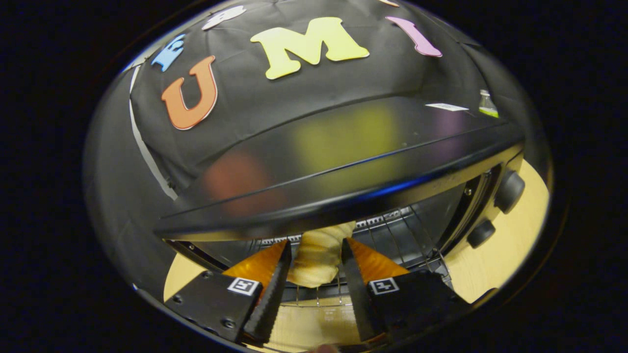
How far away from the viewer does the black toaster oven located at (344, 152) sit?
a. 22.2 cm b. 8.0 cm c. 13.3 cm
b
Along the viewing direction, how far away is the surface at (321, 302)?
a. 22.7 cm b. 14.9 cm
b
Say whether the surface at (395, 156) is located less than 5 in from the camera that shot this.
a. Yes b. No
a
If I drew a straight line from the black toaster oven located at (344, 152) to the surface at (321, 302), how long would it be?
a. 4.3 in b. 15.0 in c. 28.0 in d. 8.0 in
d
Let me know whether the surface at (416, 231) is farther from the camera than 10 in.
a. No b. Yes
a
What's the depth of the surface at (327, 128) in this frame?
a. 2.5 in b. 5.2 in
b
